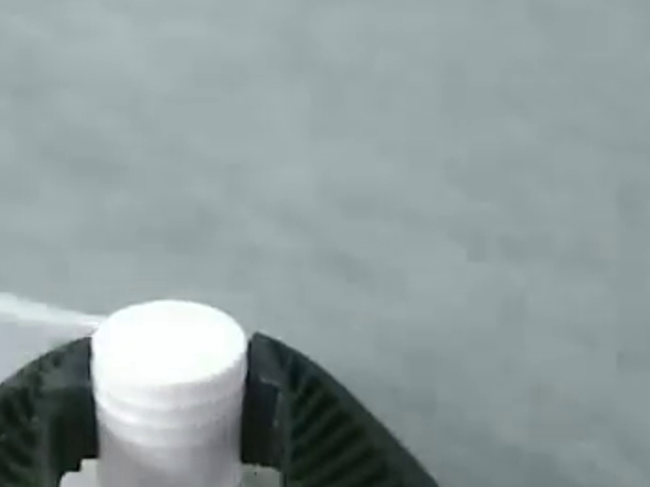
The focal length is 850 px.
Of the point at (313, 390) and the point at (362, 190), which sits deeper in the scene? the point at (362, 190)
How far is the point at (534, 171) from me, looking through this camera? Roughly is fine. 367 mm
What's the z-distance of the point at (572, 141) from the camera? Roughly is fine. 370 mm
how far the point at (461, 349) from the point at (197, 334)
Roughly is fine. 234 mm
